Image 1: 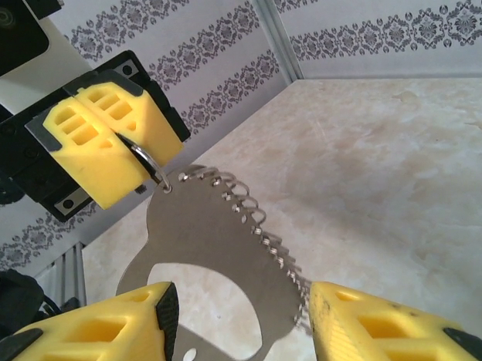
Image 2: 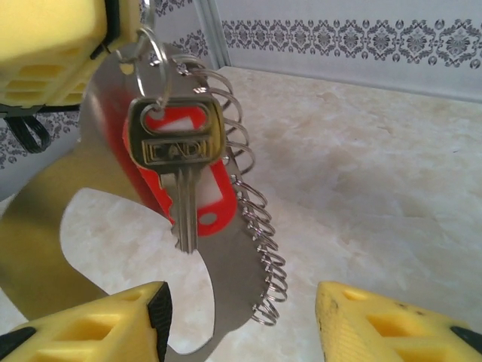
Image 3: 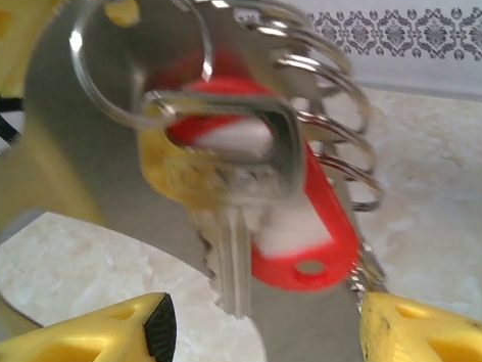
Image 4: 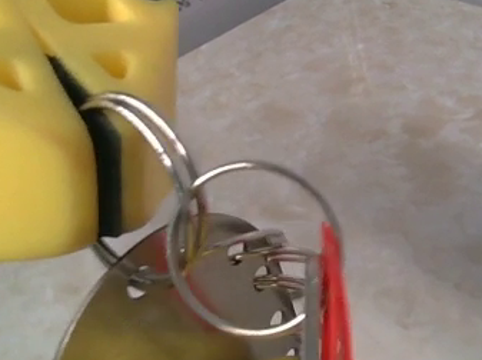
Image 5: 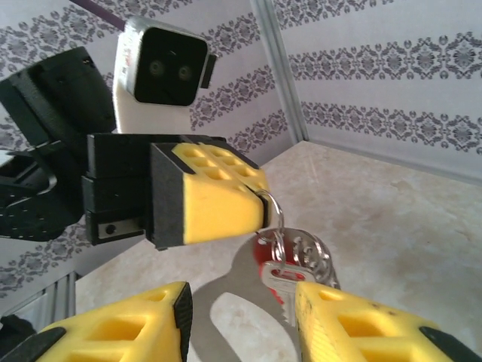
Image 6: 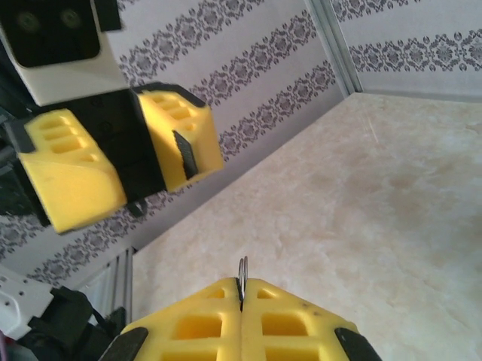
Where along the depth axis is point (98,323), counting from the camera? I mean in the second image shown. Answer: 7.3 cm.
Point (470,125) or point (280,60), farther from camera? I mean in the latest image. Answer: Point (280,60).
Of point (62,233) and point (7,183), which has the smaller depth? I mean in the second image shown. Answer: Point (62,233).
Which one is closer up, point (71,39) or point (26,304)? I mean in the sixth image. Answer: Point (71,39).
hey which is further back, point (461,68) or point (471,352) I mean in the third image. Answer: Point (461,68).
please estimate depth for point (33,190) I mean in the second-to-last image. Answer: 23.5 cm.
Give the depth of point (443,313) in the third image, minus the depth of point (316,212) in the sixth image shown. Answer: -42.0 cm.
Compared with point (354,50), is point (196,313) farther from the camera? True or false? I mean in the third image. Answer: False.
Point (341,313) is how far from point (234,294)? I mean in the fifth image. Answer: 44.9 cm.
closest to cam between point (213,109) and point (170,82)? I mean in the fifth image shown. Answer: Point (170,82).
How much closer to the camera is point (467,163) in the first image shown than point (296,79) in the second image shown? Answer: 29.3 cm.
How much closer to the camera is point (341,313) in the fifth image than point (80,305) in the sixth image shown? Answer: 37.5 cm.
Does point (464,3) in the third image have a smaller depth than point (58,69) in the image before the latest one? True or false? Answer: False.
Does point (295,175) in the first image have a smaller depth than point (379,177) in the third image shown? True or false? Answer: False.
